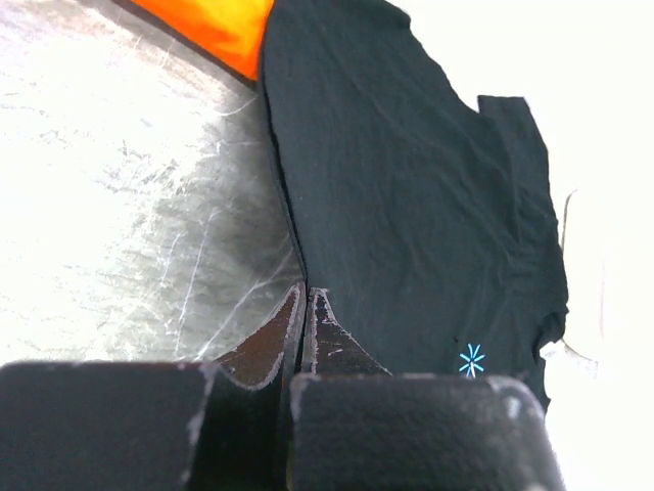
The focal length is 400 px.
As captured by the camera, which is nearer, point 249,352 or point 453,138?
point 249,352

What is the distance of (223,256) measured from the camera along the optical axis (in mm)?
349

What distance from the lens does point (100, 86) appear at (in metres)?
0.302

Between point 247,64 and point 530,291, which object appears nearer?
point 247,64

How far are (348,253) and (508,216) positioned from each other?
32.2 cm

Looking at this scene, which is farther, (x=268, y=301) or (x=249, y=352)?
(x=268, y=301)

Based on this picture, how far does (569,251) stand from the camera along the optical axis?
0.737m

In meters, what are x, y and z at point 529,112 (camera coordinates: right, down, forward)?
(0.352, -0.234, 0.682)

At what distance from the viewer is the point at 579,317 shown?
2.425 ft

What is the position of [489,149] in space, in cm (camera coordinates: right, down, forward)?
(24.5, -14.6, 59.4)

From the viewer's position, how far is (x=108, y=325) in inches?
11.51

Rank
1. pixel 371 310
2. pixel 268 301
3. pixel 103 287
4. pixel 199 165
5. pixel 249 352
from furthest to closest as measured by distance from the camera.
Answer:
pixel 371 310 → pixel 268 301 → pixel 199 165 → pixel 103 287 → pixel 249 352

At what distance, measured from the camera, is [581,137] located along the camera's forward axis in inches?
28.60

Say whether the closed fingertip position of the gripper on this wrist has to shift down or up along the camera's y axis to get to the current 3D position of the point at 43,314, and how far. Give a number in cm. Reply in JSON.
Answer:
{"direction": "down", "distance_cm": 2.8}

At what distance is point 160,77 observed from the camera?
33.0 centimetres

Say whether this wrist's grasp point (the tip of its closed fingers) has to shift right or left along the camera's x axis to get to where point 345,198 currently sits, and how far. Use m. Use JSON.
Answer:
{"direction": "right", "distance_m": 0.028}

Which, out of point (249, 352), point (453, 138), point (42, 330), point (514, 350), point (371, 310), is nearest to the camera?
point (249, 352)

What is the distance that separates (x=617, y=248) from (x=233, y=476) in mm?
1019

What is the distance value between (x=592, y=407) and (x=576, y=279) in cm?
24.8

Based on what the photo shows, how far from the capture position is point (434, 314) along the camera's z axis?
1.657ft

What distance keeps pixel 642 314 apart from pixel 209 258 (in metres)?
0.878

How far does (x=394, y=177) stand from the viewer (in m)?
0.485

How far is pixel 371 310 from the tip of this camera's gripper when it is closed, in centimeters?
30.3

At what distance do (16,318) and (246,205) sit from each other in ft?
0.621

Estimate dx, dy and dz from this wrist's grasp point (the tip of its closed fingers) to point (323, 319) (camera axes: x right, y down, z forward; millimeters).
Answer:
(5, 2, -41)

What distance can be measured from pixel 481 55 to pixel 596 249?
46.7 centimetres

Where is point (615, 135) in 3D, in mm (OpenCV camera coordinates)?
(515, -200, 702)
